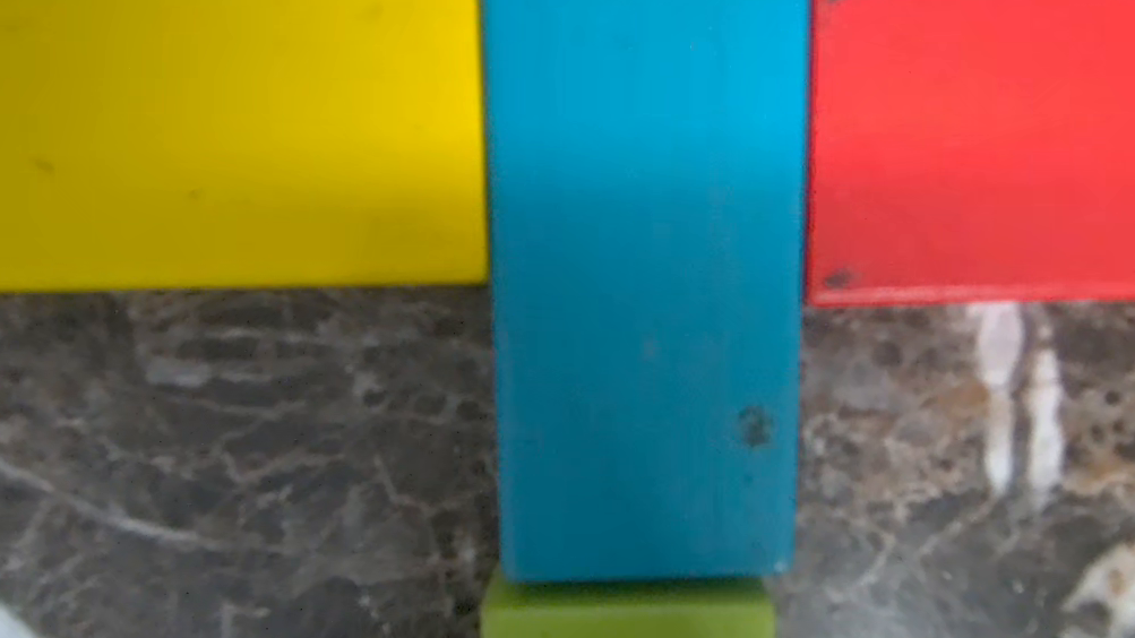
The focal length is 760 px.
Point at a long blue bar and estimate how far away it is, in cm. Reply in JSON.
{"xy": [643, 163], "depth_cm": 6.9}
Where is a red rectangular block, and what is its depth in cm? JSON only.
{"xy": [1125, 130], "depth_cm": 6.9}
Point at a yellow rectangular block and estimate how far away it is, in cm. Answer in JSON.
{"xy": [137, 104], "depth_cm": 6.7}
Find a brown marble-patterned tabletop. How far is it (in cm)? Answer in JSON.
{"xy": [20, 634], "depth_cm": 9.0}
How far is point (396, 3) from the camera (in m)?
0.066
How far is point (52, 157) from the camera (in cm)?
6.8
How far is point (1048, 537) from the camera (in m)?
0.091
